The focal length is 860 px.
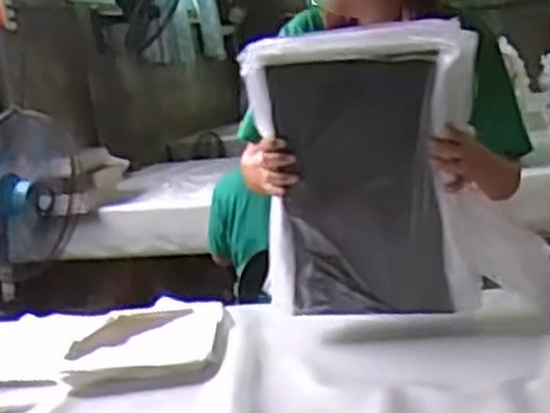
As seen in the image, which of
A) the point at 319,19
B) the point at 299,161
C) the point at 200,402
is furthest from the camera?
the point at 319,19

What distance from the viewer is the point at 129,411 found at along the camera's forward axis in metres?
1.123

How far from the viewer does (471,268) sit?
3.890 feet

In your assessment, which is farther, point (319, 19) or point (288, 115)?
point (319, 19)

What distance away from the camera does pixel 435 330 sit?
3.886 feet

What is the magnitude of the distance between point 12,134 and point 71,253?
1.316 ft

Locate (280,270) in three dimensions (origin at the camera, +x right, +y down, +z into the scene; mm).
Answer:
(9, 94, 1267)

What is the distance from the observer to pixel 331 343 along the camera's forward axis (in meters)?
1.184

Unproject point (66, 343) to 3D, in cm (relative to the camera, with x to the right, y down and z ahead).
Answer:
(-29.5, 19.7, 125.8)

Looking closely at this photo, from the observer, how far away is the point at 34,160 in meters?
2.356

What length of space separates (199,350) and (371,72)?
18.23 inches

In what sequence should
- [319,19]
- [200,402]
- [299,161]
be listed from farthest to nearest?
[319,19]
[299,161]
[200,402]

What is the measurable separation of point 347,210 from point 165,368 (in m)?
0.338

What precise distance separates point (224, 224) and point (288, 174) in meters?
1.069

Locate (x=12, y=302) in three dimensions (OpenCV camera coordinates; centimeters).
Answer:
(-70.3, 26.1, 240.3)

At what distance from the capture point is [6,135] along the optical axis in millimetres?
2289

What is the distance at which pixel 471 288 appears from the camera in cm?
119.3

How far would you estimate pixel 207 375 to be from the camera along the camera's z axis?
1.181 metres

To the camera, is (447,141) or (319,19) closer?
(447,141)

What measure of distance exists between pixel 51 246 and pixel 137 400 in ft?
4.626

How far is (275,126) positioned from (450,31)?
10.80 inches

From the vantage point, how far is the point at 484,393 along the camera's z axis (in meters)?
0.988
